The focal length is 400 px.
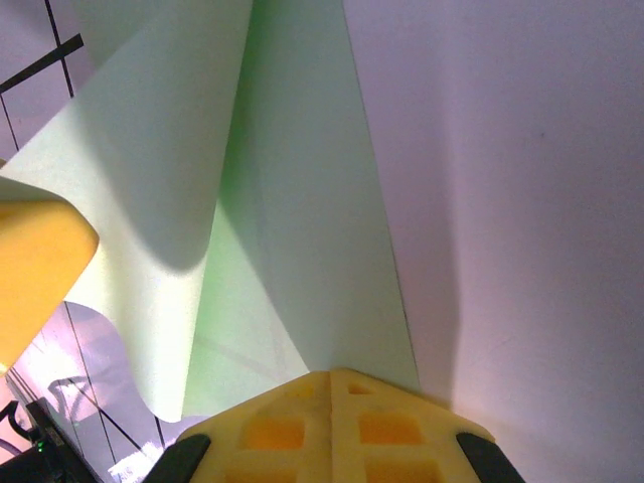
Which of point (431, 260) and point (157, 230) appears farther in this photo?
point (157, 230)

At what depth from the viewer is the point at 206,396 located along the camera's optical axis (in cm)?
14.5

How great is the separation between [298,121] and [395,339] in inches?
1.86

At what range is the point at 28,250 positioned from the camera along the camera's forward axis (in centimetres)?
8.6

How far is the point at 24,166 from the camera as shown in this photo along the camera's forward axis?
0.088 m

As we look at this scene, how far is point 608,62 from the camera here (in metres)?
0.045

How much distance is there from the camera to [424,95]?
6.1cm

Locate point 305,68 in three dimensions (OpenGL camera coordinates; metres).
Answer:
(-0.003, 0.033, -0.074)

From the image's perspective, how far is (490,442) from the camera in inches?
2.38

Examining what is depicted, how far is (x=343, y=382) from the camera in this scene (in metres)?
0.082

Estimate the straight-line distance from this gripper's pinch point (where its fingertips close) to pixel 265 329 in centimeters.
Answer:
2.5

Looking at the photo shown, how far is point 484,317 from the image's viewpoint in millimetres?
65

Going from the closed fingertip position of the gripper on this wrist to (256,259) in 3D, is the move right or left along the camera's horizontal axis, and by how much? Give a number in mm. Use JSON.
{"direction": "left", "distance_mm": 19}

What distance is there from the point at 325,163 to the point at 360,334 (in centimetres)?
3.6

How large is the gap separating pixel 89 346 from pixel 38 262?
0.573 feet

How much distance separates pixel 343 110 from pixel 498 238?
3.4cm

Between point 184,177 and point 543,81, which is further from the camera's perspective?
point 184,177

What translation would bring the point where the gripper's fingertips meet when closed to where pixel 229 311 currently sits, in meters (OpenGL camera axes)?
(-0.029, 0.015, -0.023)

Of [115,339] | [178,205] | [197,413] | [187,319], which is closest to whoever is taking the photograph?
[178,205]

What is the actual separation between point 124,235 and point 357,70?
0.225 ft

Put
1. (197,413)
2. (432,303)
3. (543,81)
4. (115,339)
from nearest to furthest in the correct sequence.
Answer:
(543,81) < (432,303) < (197,413) < (115,339)

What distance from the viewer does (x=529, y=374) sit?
0.204 ft

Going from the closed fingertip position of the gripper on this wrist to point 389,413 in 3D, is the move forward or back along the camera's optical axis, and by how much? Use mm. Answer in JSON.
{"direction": "back", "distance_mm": 22}

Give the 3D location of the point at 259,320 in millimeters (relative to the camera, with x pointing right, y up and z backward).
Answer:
(-17, -20, -108)

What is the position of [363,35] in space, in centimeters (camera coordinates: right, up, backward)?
(0.7, 3.4, -6.4)

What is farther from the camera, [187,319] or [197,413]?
[197,413]

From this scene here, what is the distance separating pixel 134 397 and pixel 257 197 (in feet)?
0.544
